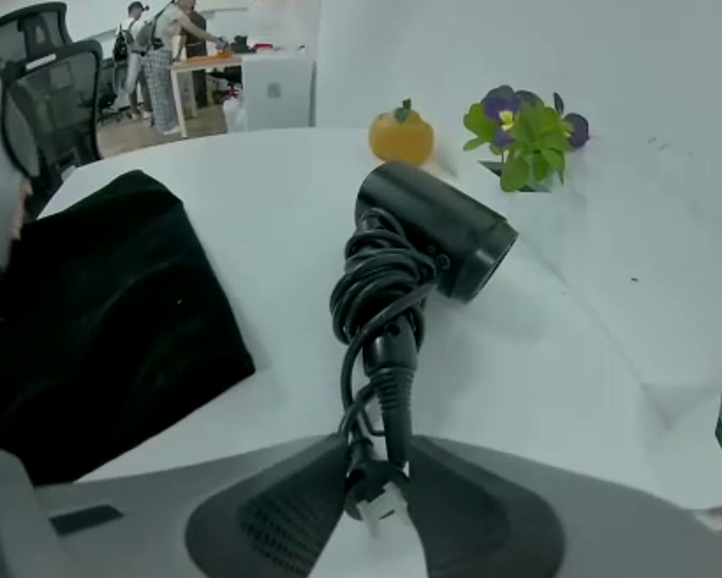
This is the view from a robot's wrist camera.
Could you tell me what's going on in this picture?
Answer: A gripper is positioned over a white table holding a black hair dryer wrapped in its cord, a black cloth, a small orange fruit-like object and some purple flowers, with people standing at another table in the background.
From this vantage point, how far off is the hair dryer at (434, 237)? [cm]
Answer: ~16.0 centimeters
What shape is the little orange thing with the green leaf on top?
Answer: It is round and slightly squat, like a small pumpkin or persimmon.
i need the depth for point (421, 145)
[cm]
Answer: ~36.7 centimeters
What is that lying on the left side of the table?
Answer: It is a piece of black cloth.
